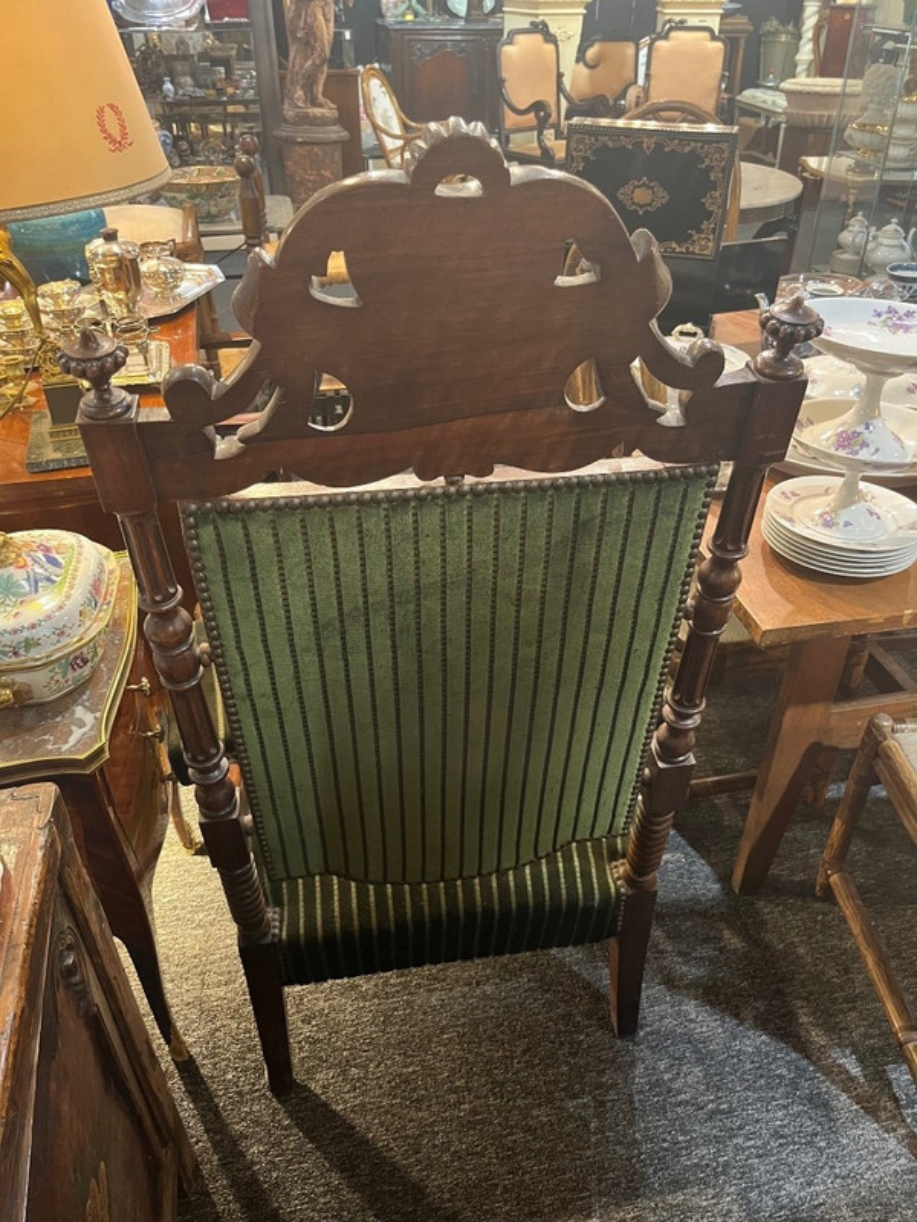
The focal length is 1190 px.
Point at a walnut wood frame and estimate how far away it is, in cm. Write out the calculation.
Position in the image: (443, 434)
Edge pixels: (275, 1091), (566, 174)
Size in pixels = sqrt((566 - 275)^2 + (1091 - 174)^2) = 962 px
Actual size: about 99.2 cm
Distance from the camera = focal length * actual size / size in pixels = 1190 * 99.2 / 962 = 122.7 cm
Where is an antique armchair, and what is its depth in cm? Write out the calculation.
Position in the image: (443, 570)
Edge pixels: (283, 1089), (482, 135)
Size in pixels = sqrt((482 - 283)^2 + (1089 - 135)^2) = 975 px
Actual size: about 110.5 cm
Distance from the camera = focal length * actual size / size in pixels = 1190 * 110.5 / 975 = 134.9 cm
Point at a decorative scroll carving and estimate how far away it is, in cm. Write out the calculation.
Position in the image: (440, 303)
Edge pixels: (170, 376), (661, 266)
Size in pixels = sqrt((661 - 170)^2 + (376 - 266)^2) = 503 px
Actual size: about 50.3 cm
Distance from the camera = focal length * actual size / size in pixels = 1190 * 50.3 / 503 = 119.0 cm
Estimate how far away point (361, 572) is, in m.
1.333
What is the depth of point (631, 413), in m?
1.283
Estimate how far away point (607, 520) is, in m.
1.342
